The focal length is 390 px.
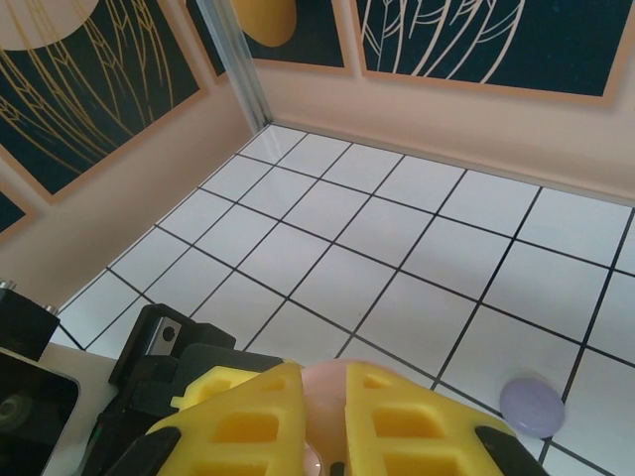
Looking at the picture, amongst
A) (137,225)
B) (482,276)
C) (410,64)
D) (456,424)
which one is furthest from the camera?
(137,225)

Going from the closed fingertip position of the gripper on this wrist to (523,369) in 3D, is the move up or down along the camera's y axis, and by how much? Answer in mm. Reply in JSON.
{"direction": "down", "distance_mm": 86}

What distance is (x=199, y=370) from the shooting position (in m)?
0.132

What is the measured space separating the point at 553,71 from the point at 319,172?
34.1 centimetres

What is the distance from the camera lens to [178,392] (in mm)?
130

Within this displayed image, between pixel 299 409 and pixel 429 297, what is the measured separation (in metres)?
0.397

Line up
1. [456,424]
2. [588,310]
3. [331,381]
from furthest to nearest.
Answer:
1. [588,310]
2. [331,381]
3. [456,424]

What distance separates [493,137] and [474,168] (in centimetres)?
4.7

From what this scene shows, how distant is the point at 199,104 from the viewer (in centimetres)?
72.5

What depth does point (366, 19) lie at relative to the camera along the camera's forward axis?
533 millimetres

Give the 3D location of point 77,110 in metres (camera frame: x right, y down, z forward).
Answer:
(-0.355, -0.195, 0.575)

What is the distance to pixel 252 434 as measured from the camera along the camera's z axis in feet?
0.237

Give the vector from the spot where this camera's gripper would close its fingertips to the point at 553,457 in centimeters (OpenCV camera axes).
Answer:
(19.1, 14.2, 22.4)

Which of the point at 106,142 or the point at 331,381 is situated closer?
the point at 331,381

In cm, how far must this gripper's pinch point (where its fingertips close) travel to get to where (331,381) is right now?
1.2

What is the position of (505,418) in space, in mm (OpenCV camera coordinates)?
(163, 153, 336)

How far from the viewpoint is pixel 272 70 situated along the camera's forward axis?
72.6 cm

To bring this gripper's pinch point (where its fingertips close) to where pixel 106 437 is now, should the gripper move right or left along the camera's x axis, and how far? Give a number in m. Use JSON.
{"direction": "left", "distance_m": 0.075}

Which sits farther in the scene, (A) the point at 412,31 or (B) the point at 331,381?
(A) the point at 412,31

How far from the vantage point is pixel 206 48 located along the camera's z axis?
69.9 centimetres

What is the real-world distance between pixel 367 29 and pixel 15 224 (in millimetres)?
574

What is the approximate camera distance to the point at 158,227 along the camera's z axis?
25.60 inches

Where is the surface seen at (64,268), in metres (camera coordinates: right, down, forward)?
(-0.403, 0.042, 0.621)

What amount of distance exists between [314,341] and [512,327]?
0.209 metres

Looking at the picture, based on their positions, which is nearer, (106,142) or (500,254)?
(500,254)

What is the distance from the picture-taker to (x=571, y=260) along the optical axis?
0.428 meters

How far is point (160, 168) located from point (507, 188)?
0.567 meters
